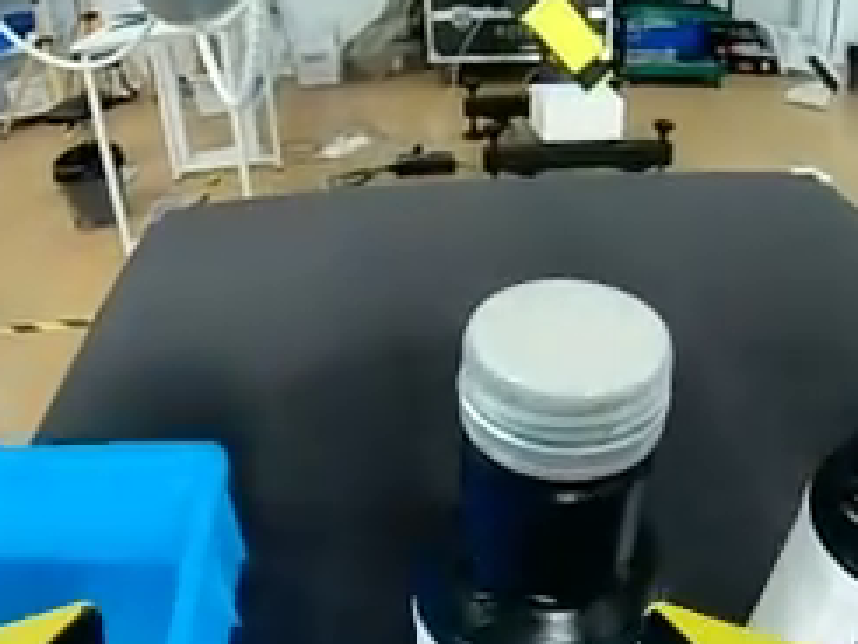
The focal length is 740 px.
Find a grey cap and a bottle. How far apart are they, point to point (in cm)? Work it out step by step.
Grey cap: pixel (565, 362), depth ≈ 12.6 cm
Bottle: pixel (541, 589), depth ≈ 14.7 cm
Gap in the image plane ≈ 4.7 cm
Depth gap = 14.7 - 12.6 = 2.1 cm
Distance = √(gap in the image plane² + depth gap²) = √(4.7² + 2.1²) = 5.1 cm
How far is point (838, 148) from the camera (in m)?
2.74
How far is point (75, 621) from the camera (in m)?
0.10
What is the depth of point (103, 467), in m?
0.30
